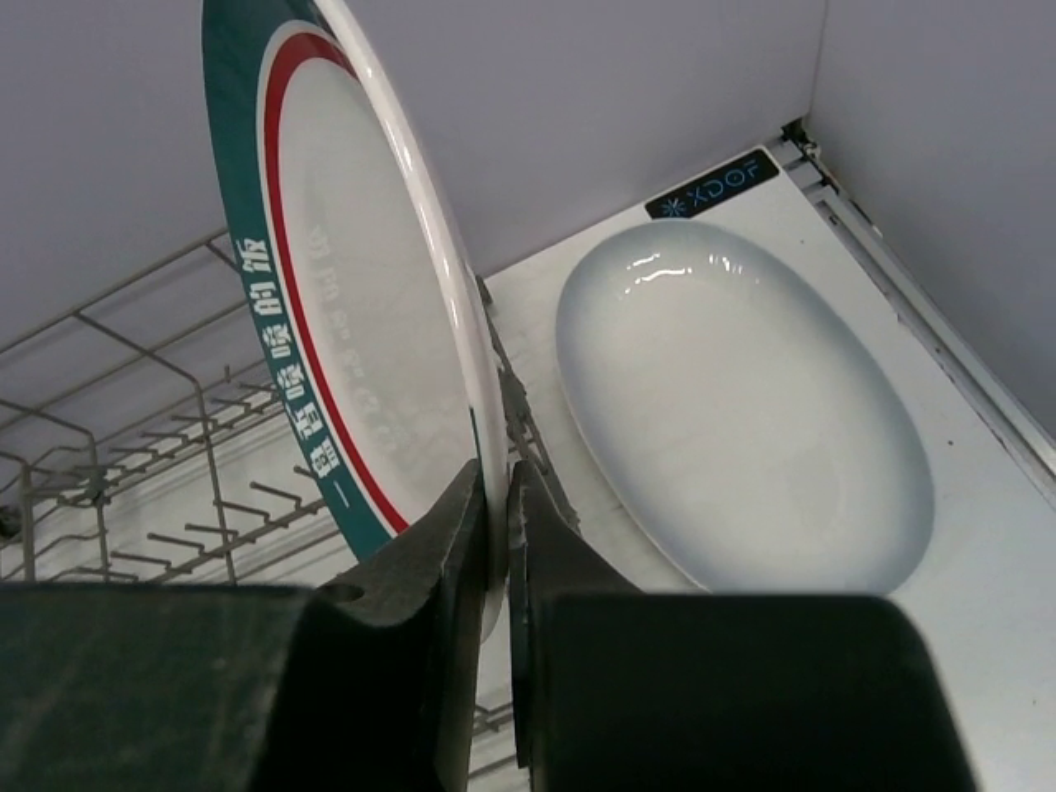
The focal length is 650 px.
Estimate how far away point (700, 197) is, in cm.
54.5
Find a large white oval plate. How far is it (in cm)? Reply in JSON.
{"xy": [749, 433], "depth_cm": 45.5}
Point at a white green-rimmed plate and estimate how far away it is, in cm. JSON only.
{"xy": [360, 289], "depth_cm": 21.0}
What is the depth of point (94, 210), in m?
0.392
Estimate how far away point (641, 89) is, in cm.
46.8
